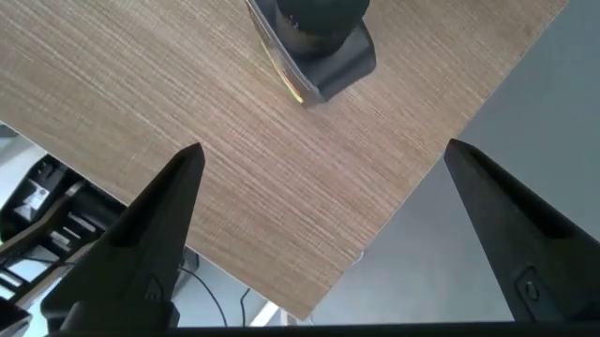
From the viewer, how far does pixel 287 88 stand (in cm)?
22.8

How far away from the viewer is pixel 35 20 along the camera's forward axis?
211 mm

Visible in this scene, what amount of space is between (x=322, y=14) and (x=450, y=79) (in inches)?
6.97

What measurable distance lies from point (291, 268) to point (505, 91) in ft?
3.453

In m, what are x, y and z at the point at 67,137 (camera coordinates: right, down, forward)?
(-0.170, -0.021, 0.222)

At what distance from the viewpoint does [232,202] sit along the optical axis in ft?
0.775

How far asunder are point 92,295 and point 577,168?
1388 millimetres

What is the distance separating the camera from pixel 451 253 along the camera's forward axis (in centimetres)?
108.2

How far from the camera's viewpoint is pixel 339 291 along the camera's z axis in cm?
107.1

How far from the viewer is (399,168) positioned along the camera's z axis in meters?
0.241

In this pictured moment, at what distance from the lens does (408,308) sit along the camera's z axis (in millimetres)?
1099

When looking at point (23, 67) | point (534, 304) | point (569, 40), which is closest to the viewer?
point (534, 304)

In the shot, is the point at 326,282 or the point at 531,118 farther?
the point at 531,118

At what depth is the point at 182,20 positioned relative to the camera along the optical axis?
217 millimetres

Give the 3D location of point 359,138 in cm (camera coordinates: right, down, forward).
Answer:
(4.5, -2.1, 23.6)

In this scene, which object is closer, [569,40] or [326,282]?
[326,282]
